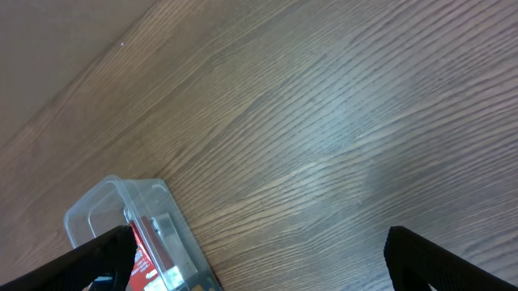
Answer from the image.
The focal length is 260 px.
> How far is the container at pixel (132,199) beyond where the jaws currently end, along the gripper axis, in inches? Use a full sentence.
In the gripper's forward direction, the gap from the tips to the container at pixel (132,199) measures 9.0 in.
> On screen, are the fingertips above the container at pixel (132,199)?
No.
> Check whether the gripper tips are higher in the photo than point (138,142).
No.
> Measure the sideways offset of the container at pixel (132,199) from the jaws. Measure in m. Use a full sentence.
To line the gripper up with the container at pixel (132,199), it needs to move 0.175 m left.
